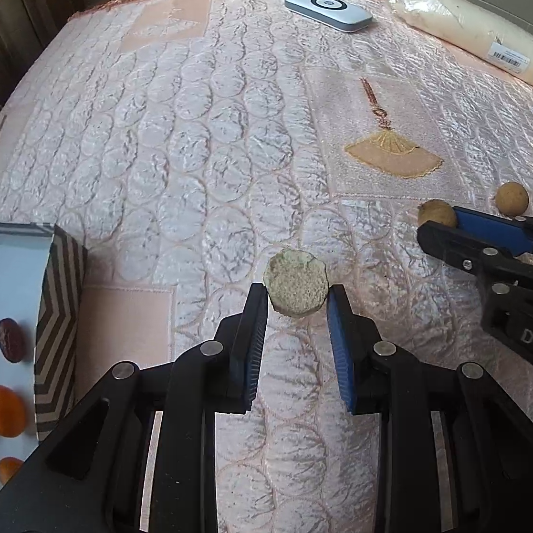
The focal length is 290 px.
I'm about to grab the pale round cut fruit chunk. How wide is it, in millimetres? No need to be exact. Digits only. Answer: 26
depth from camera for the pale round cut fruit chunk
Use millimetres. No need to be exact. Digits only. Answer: 114
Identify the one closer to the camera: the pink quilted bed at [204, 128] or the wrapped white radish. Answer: pink quilted bed
